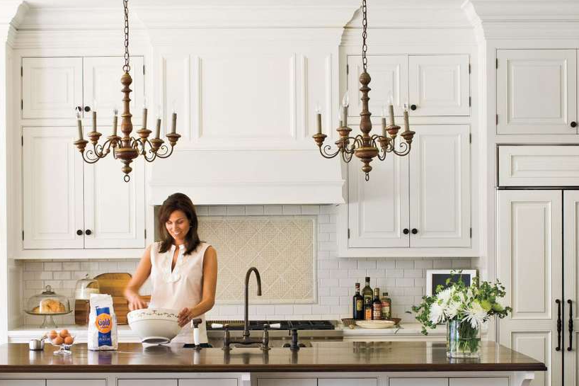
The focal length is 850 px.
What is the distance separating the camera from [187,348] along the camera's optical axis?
4234 millimetres

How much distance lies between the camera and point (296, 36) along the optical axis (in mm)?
5677

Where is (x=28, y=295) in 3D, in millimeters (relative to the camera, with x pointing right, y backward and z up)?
(-1847, -5873, -724)

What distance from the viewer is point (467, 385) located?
13.2ft

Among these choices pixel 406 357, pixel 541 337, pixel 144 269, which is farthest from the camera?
pixel 541 337

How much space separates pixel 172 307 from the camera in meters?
4.60

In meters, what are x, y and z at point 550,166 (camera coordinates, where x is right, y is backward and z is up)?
(1.68, -5.58, 0.17)

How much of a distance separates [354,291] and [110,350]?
2.31 metres

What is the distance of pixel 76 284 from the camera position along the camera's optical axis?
19.4 feet

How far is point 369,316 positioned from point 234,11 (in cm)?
222

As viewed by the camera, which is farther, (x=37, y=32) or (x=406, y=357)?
(x=37, y=32)

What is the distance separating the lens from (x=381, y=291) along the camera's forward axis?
19.6 feet

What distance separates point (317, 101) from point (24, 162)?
1992mm

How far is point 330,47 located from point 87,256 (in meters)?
2.14

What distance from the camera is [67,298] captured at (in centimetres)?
587

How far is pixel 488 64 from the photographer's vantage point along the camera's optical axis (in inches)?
222

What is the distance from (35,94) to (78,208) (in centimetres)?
81

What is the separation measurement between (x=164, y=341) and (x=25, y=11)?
2609 millimetres

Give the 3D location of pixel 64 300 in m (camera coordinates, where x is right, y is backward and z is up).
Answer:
(-1.53, -5.67, -0.73)

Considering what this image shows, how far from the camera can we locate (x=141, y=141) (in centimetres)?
385

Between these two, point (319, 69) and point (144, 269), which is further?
point (319, 69)

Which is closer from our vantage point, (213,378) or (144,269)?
(213,378)

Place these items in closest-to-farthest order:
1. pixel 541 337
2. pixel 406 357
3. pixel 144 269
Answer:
1. pixel 406 357
2. pixel 144 269
3. pixel 541 337
